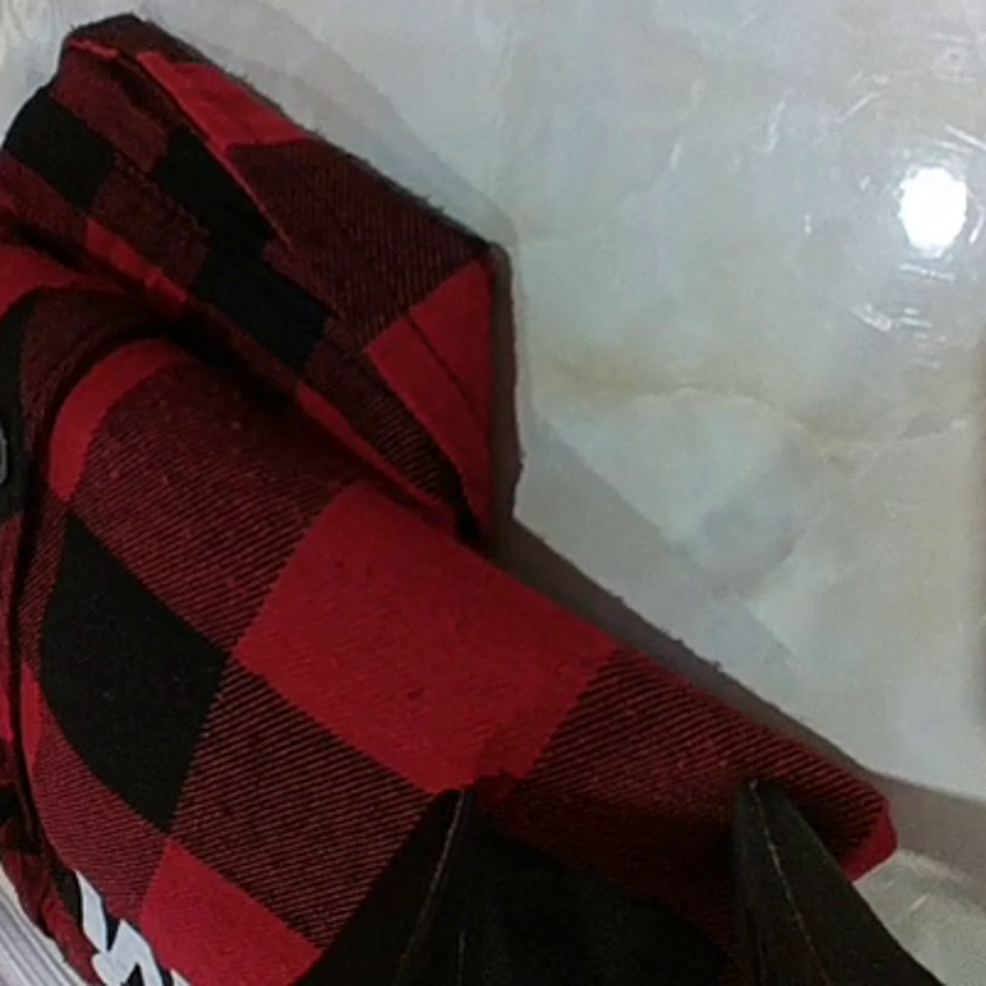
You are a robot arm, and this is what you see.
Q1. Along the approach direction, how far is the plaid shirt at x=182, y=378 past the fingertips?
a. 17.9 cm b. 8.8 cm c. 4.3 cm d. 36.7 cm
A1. c

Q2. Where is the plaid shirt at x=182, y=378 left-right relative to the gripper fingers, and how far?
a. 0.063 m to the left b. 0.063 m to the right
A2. a

